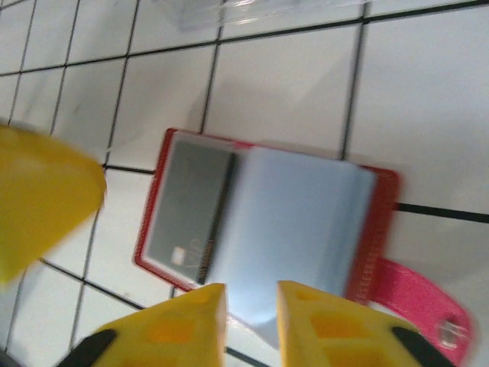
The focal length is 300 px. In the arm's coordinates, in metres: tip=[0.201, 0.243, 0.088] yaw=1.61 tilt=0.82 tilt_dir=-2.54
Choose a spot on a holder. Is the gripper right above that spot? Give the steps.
Holder: pixel (275, 218)
Going straight down, the gripper lands at: (318, 278)
Error right in the image ≈ -0.022 m
Error up in the image ≈ 0.032 m
Image right, in the arm's axes = (cos(yaw), sin(yaw)) = (cos(1.61), sin(1.61)) = (-0.039, 0.999)
Image up, in the arm's axes = (-sin(yaw), cos(yaw)) = (-0.999, -0.039)
Move = error right × image right + error up × image up = -0.022 × (-0.039, 0.999) + 0.032 × (-0.999, -0.039) = (-0.031, -0.023) m
Target = tip + move = (0.201, 0.243) + (-0.031, -0.023) = (0.170, 0.220) m
Length of the move = √((-0.031)² + (-0.023)²) = 0.039 m
Lined up (within 0.02 m)? 0.039 ≥ 0.02, so no
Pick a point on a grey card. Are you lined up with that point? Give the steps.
Grey card: pixel (186, 210)
Going straight down, the gripper lands at: (318, 278)
Error right in the image ≈ -0.084 m
Error up in the image ≈ 0.041 m
Image right, in the arm's axes = (cos(yaw), sin(yaw)) = (cos(1.61), sin(1.61)) = (-0.039, 0.999)
Image up, in the arm's axes = (-sin(yaw), cos(yaw)) = (-0.999, -0.039)
Move = error right × image right + error up × image up = -0.084 × (-0.039, 0.999) + 0.041 × (-0.999, -0.039) = (-0.038, -0.086) m
Target = tip + move = (0.201, 0.243) + (-0.038, -0.086) = (0.163, 0.157) m
Length of the move = √((-0.038)² + (-0.086)²) = 0.094 m
Lined up (within 0.02 m)? 0.094 ≥ 0.02, so no
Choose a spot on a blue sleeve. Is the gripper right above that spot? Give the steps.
Blue sleeve: pixel (306, 229)
Going straight down, the gripper lands at: (318, 278)
Error right in the image ≈ -0.005 m
Error up in the image ≈ 0.025 m
Image right, in the arm's axes = (cos(yaw), sin(yaw)) = (cos(1.61), sin(1.61)) = (-0.039, 0.999)
Image up, in the arm's axes = (-sin(yaw), cos(yaw)) = (-0.999, -0.039)
Move = error right × image right + error up × image up = -0.005 × (-0.039, 0.999) + 0.025 × (-0.999, -0.039) = (-0.025, -0.006) m
Target = tip + move = (0.201, 0.243) + (-0.025, -0.006) = (0.176, 0.237) m
Length of the move = √((-0.025)² + (-0.006)²) = 0.026 m
Lined up (within 0.02 m)? 0.026 ≥ 0.02, so no
